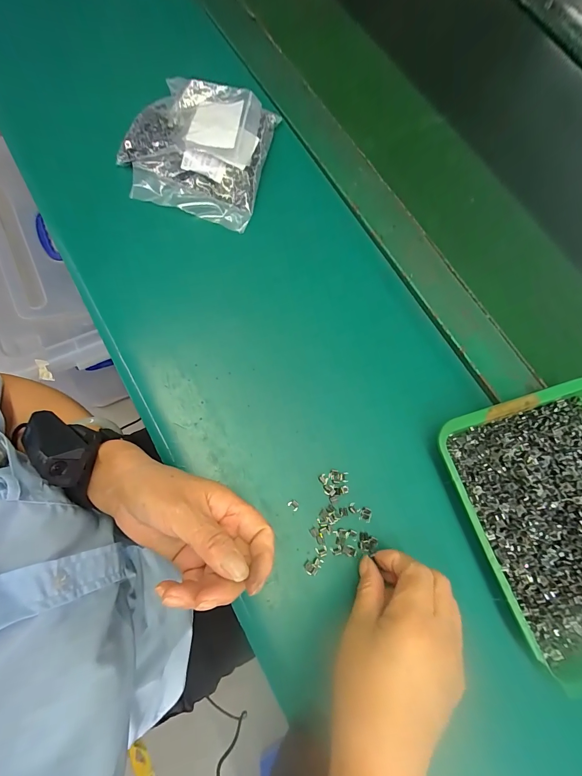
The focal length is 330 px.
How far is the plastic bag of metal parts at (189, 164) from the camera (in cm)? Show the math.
Endpoints: (125, 133), (261, 177)
Physical size ≈ 15.5 cm
Apparent size = √((261 - 125)² + (177 - 133)²) = 143 px
Distance = focal length · physical size / apparent size = 330 · 15.5 / 143 = 35.8 cm
